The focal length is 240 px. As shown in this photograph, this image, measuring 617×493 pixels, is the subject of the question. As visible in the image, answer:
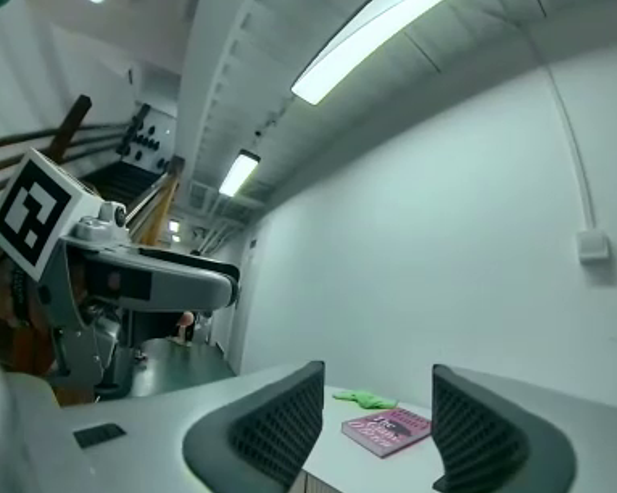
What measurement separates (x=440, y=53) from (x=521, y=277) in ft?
4.546

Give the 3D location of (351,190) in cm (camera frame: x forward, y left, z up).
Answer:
(165.4, -29.2, 39.0)

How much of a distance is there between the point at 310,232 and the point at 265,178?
146.1 centimetres

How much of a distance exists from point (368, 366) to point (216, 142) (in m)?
2.620

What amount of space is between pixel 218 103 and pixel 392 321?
2.225m

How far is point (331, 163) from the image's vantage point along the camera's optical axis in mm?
2097

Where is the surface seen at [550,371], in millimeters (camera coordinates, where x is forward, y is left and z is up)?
(427, -670, -375)

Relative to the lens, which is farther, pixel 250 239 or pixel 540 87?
pixel 250 239

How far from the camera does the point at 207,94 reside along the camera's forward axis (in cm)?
167.0

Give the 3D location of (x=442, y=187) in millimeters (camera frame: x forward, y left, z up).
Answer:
(973, -595, 277)

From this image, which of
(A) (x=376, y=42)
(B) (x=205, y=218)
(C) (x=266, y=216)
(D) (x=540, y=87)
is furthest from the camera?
(B) (x=205, y=218)

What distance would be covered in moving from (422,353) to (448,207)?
63.9 cm

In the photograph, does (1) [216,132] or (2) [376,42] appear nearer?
(2) [376,42]

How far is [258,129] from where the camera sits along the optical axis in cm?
226.1

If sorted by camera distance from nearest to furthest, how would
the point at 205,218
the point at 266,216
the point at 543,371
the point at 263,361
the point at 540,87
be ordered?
1. the point at 543,371
2. the point at 540,87
3. the point at 263,361
4. the point at 266,216
5. the point at 205,218

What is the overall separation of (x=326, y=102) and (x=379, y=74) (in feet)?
1.616

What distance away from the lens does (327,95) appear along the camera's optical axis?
170.5 cm

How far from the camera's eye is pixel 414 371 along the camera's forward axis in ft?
2.811

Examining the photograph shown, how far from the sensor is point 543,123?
1.921ft

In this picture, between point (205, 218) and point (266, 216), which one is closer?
point (266, 216)

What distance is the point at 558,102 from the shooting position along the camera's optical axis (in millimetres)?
532

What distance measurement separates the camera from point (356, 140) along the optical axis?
181.0cm

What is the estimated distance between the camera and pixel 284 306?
213.2cm
